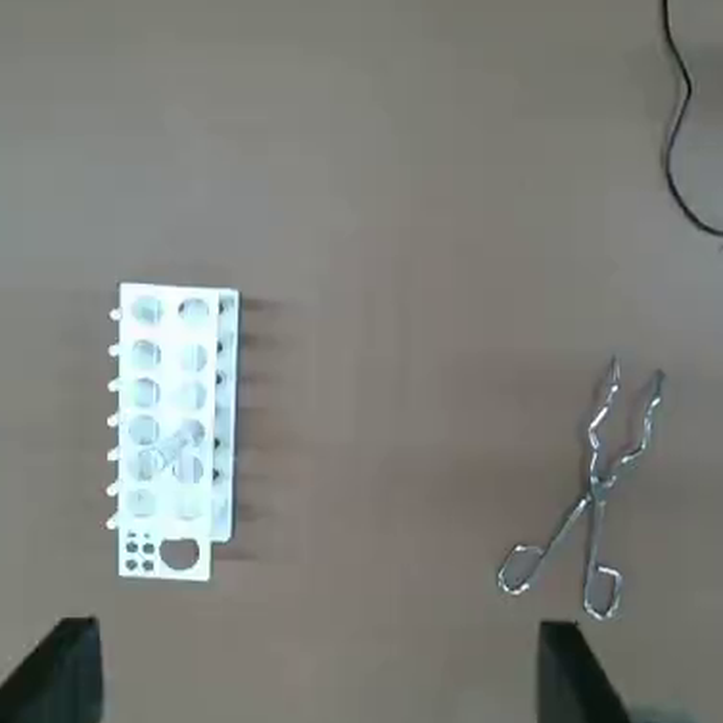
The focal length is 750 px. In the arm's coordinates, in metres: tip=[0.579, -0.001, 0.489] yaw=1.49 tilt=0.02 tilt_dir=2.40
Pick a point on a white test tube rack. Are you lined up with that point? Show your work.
White test tube rack: pixel (175, 430)
Where the gripper would land: (356, 387)
Error right in the image: about -0.132 m
Error up in the image: about -0.021 m
Image right, in the arm's axes = (cos(yaw), sin(yaw)) = (cos(1.49), sin(1.49)) = (0.081, 0.997)
Image up, in the arm's axes = (-sin(yaw), cos(yaw)) = (-0.997, 0.081)
Move = error right * image right + error up * image up = -0.132 * (0.081, 0.997) + (-0.021) * (-0.997, 0.081) = (0.010, -0.133) m
Target = tip + move = (0.579, -0.001) + (0.010, -0.133) = (0.589, -0.134) m
Distance to move = sqrt(0.010^2 + (-0.133)^2) = 0.133 m
Lined up (within 0.02 m)? 0.133 >= 0.02, so no
